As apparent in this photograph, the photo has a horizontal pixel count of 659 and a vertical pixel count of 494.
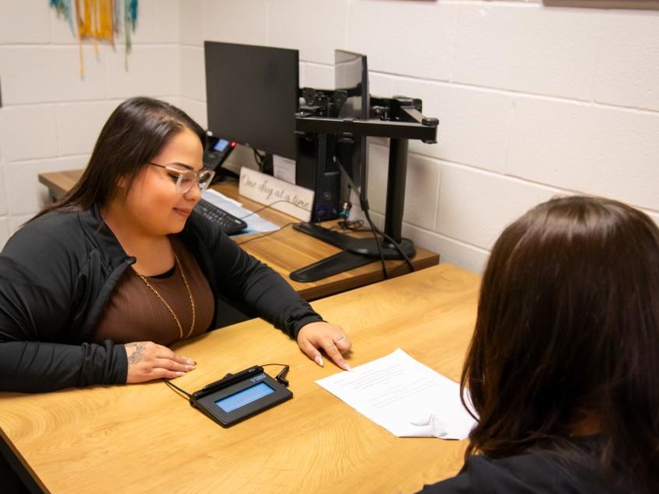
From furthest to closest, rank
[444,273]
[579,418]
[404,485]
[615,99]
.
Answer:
[444,273] > [615,99] > [404,485] > [579,418]

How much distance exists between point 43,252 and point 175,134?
1.25 feet

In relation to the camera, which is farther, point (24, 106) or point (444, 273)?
point (24, 106)

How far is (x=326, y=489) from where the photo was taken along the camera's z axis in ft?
3.52

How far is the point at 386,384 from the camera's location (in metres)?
1.40

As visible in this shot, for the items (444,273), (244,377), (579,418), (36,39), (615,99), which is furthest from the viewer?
(36,39)

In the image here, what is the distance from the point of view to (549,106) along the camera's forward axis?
1.81 metres

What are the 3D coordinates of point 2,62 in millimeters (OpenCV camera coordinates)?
(-1320, -746, 2662)

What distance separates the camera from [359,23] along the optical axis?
2.29 metres

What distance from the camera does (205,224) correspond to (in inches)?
67.5

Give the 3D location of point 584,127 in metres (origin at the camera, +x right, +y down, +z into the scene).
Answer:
(0.65, -0.31, 1.74)

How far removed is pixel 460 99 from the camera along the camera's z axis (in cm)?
202

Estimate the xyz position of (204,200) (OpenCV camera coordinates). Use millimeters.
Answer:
(-475, -179, 2535)

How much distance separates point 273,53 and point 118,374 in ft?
4.41

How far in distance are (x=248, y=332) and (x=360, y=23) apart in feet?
3.98

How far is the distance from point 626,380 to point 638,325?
6 centimetres

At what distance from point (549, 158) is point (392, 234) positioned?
21.2 inches

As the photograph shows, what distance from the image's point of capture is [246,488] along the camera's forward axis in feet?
3.47

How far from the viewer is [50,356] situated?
50.7 inches

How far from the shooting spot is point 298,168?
7.94 ft

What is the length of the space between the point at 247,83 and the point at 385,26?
56 centimetres

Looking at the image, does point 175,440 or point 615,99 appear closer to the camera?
point 175,440

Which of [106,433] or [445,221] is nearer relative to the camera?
[106,433]
